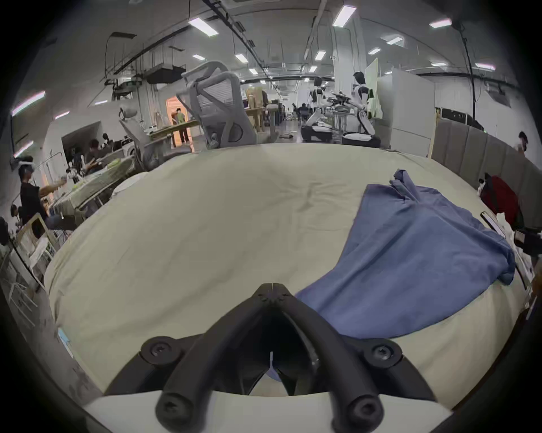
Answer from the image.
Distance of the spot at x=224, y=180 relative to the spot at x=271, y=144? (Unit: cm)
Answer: About 54.8 cm
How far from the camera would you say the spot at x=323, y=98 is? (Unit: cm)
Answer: About 263.2 cm
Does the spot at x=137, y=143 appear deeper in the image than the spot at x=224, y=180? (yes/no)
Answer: Yes
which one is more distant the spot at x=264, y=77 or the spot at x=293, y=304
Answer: The spot at x=264, y=77
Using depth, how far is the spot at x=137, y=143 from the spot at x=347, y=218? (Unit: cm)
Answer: About 174.3 cm
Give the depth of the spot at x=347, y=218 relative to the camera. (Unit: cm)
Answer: About 28.3 cm
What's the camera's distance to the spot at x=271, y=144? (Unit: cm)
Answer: About 90.3 cm
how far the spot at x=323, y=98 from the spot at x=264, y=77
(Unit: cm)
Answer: About 483.0 cm
